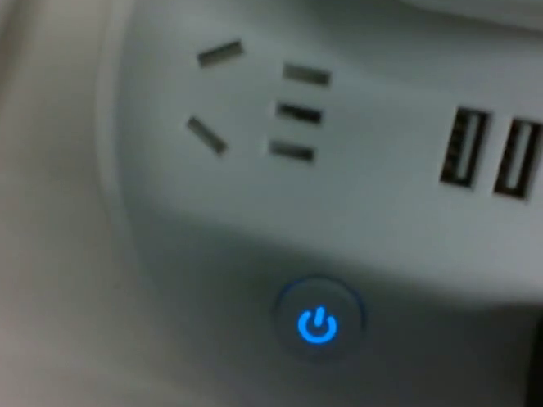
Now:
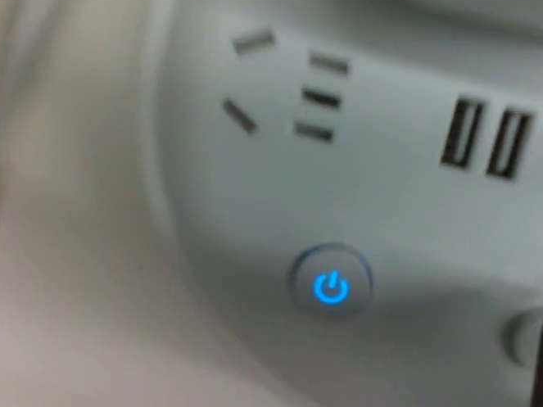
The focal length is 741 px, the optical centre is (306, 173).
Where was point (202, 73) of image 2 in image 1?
[163, 88]
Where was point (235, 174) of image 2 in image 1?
[206, 200]
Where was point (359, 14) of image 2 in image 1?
[338, 14]
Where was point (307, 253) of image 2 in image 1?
[289, 286]
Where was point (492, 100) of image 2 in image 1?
[498, 110]
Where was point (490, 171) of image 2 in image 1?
[499, 189]
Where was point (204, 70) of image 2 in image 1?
[164, 84]
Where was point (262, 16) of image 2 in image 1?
[229, 23]
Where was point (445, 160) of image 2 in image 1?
[445, 178]
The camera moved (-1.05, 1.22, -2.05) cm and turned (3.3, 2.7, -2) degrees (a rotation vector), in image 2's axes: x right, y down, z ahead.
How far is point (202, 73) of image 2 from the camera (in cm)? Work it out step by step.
In image 1: (163, 88)
Lens distortion: small
With the camera's turn undone = (163, 88) rotated by (-3.3, -2.7, 2) degrees = (130, 125)
Disparity in x = 130 - 202 = -72 px
Pixels from centre = 130 - 306 = -176 px
Depth = (focal length * move right - pixels from centre * move ahead) / disparity = (741 * (-1.05) - (-176) * (-2.05)) / (-72) = (-778.05 - 360.8) / (-72) = -1138.85 / (-72) = 15.8 cm
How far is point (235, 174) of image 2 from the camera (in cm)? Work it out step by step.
In image 1: (206, 200)
Lens distortion: small
With the camera's turn undone = (206, 200) rotated by (-3.3, -2.7, 2) degrees = (168, 239)
Disparity in x = 168 - 235 = -67 px
Pixels from centre = 168 - 306 = -138 px
Depth = (focal length * move right - pixels from centre * move ahead) / disparity = (741 * (-1.05) - (-138) * (-2.05)) / (-67) = (-778.05 - 282.9) / (-67) = -1060.95 / (-67) = 15.8 cm
